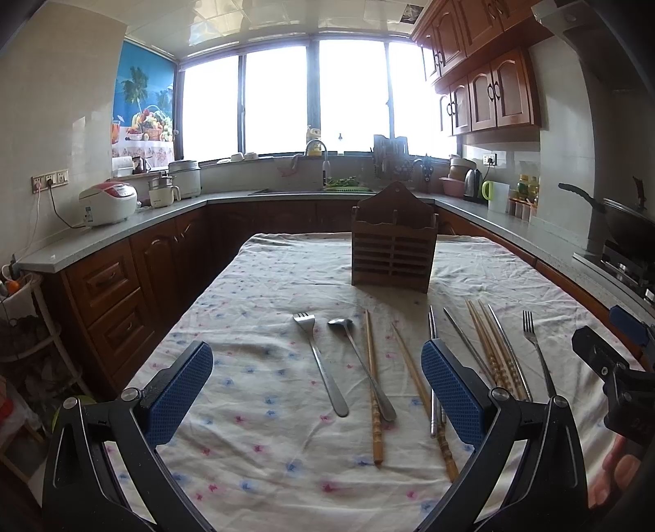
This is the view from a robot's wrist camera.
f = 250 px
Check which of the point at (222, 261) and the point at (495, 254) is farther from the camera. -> The point at (222, 261).
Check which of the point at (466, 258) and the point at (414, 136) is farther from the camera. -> The point at (414, 136).
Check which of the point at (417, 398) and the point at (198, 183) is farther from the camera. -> The point at (198, 183).
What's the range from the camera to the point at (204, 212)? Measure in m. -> 1.48 m.
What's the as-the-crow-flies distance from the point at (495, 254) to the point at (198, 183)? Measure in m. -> 1.95 m.
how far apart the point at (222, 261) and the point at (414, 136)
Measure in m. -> 1.88 m.
